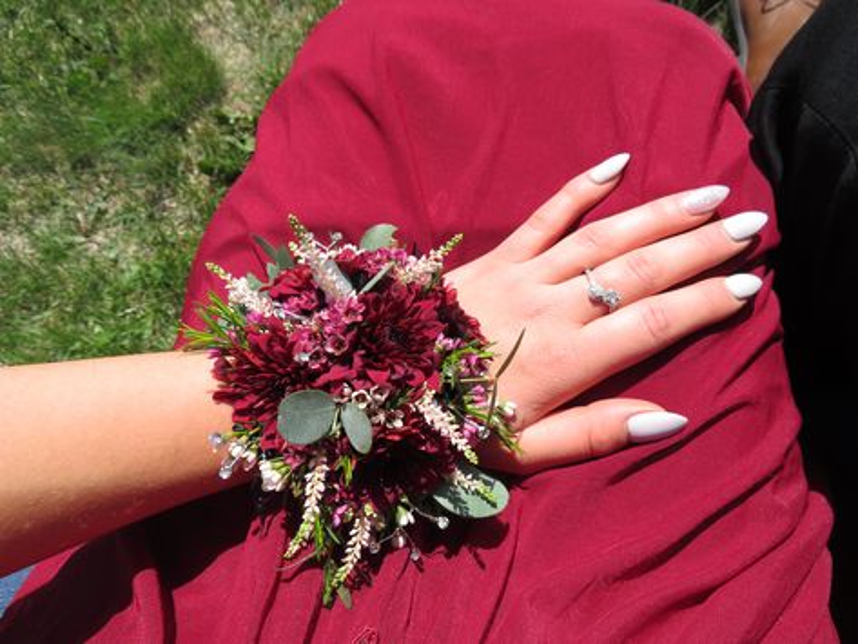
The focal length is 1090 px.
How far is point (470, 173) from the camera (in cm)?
46.4
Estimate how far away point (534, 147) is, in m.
0.467
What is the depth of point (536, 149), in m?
0.467
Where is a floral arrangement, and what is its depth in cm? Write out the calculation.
Location: (354, 394)
Endpoints: (292, 216), (416, 557)
Span in the image = √((416 − 292)² + (557 − 216)²) = 363 px
Physical span ≈ 13.5 cm
Depth = focal length × physical span / span in the image = 1090 × 13.5 / 363 = 40.5 cm
